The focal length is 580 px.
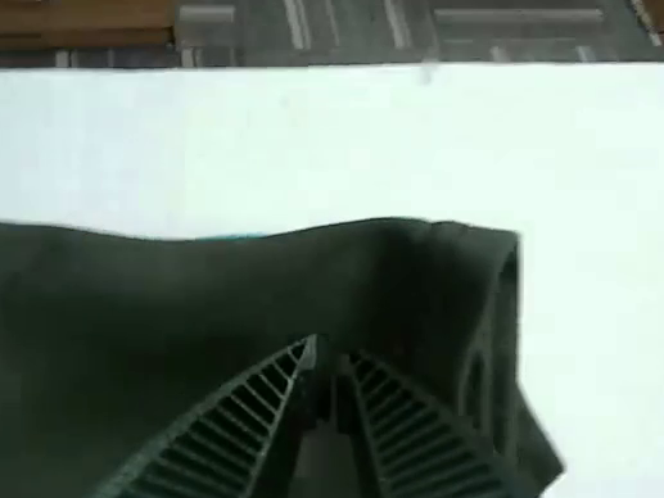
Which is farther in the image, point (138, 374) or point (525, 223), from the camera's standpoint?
point (525, 223)

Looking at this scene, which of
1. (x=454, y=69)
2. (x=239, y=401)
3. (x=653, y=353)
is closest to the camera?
(x=239, y=401)

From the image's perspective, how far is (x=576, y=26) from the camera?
4.549ft

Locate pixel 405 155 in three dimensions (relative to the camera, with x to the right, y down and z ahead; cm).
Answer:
(3.6, -4.5, 28.3)

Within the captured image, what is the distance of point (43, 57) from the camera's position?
1.187m

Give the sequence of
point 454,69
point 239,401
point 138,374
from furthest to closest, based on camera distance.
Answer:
point 454,69 > point 138,374 > point 239,401

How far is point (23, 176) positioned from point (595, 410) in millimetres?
259

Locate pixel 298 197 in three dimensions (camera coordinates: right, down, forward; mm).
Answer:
(-15, -24, 265)

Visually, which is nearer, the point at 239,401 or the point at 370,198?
the point at 239,401

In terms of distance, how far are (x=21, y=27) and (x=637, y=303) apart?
1.219 meters

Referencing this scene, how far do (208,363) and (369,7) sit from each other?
1.296 metres

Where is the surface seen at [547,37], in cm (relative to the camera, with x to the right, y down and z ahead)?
(50.6, -49.5, 135.9)

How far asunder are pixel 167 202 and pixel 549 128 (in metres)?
0.195

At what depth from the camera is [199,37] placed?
125.3cm

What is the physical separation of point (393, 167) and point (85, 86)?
146 millimetres

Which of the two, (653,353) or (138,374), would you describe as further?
(653,353)

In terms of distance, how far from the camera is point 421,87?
30.3cm

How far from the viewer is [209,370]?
0.196 metres

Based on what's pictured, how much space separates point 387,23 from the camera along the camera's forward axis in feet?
4.351

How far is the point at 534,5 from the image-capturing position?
1401 mm

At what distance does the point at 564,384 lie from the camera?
0.787ft

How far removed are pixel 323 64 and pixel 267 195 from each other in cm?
106.1

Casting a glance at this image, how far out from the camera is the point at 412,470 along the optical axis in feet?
0.292
